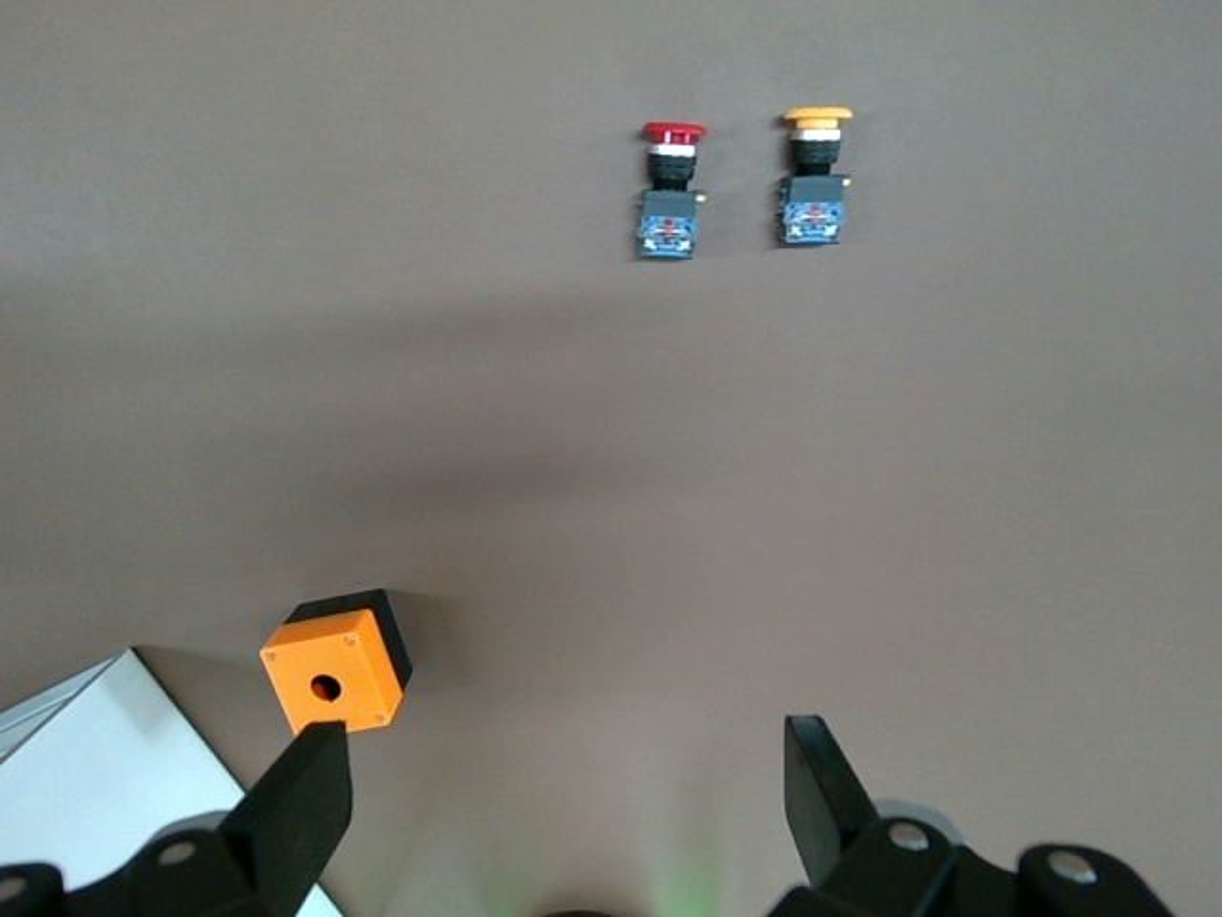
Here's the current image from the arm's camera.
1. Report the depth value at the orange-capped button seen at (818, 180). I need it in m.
0.438 m
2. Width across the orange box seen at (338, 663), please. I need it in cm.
9.4 cm
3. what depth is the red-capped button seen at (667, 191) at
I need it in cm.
44.1 cm
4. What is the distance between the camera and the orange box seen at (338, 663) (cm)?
50.7 cm
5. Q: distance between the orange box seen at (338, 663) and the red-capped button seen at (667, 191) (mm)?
379 mm
